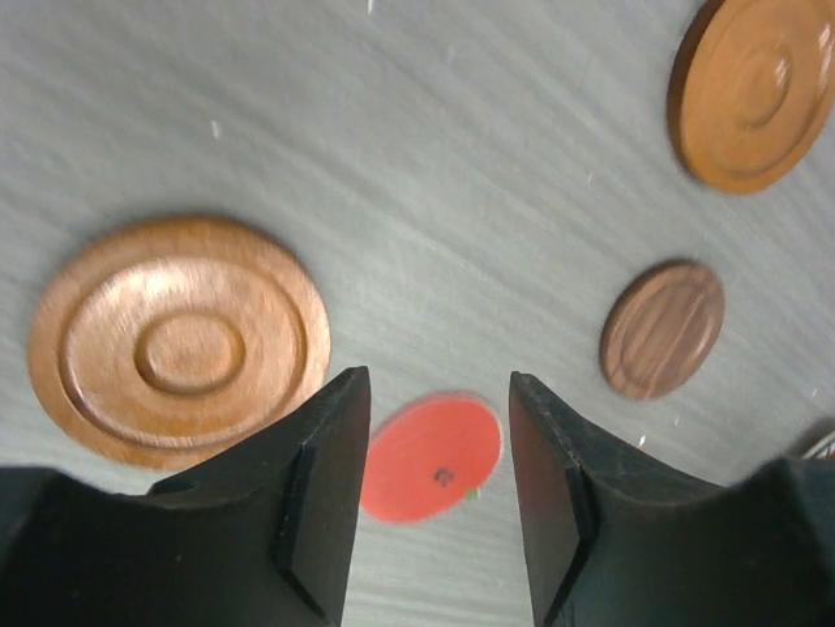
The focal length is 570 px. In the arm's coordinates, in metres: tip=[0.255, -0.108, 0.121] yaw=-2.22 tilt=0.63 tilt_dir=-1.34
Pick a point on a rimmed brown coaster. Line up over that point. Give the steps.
Rimmed brown coaster: at (180, 345)
Where the gripper would land: (331, 266)
Gap right in the image ≈ -0.064 m
Gap up in the image ≈ -0.022 m
Image right, in the arm's axes = (cos(yaw), sin(yaw)) = (cos(-2.22), sin(-2.22)) = (-0.605, -0.797)
Image up, in the arm's axes = (-sin(yaw), cos(yaw)) = (0.797, -0.605)
Move = gap right · image right + gap up · image up = -0.064 · (-0.605, -0.797) + (-0.022) · (0.797, -0.605) = (0.021, 0.064) m
Goal = tip + move = (0.255, -0.108) + (0.021, 0.064) = (0.276, -0.044) m
Length of the move = √(0.021² + 0.064²) = 0.067 m
Lined up already (within 0.02 m)? 0.067 ≥ 0.02, so no
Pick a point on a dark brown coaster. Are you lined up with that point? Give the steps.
Dark brown coaster: at (664, 323)
Where the gripper would land: (331, 266)
Gap right in the image ≈ 0.190 m
Gap up in the image ≈ -0.057 m
Image right, in the arm's axes = (cos(yaw), sin(yaw)) = (cos(-2.22), sin(-2.22)) = (-0.605, -0.797)
Image up, in the arm's axes = (-sin(yaw), cos(yaw)) = (0.797, -0.605)
Move = gap right · image right + gap up · image up = 0.190 · (-0.605, -0.797) + (-0.057) · (0.797, -0.605) = (-0.160, -0.117) m
Goal = tip + move = (0.255, -0.108) + (-0.160, -0.117) = (0.095, -0.225) m
Length of the move = √((-0.160)² + (-0.117)²) = 0.198 m
Lined up (within 0.02 m)? 0.198 ≥ 0.02, so no
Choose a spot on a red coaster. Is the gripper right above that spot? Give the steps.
Red coaster: at (433, 453)
Where the gripper would land: (331, 266)
Gap right in the image ≈ 0.047 m
Gap up in the image ≈ -0.112 m
Image right, in the arm's axes = (cos(yaw), sin(yaw)) = (cos(-2.22), sin(-2.22)) = (-0.605, -0.797)
Image up, in the arm's axes = (-sin(yaw), cos(yaw)) = (0.797, -0.605)
Move = gap right · image right + gap up · image up = 0.047 · (-0.605, -0.797) + (-0.112) · (0.797, -0.605) = (-0.118, 0.030) m
Goal = tip + move = (0.255, -0.108) + (-0.118, 0.030) = (0.137, -0.078) m
Length of the move = √((-0.118)² + 0.030²) = 0.122 m
Lined up (within 0.02 m)? 0.122 ≥ 0.02, so no
